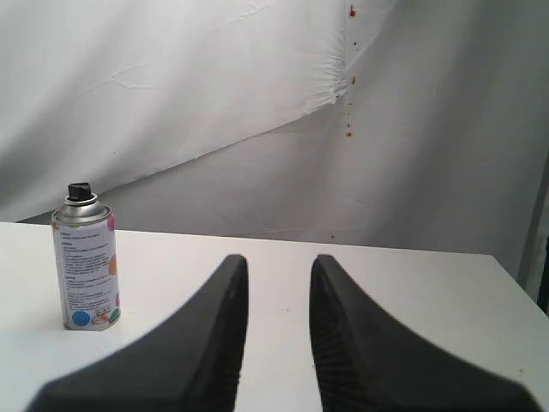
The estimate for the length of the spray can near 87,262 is 16.3cm.
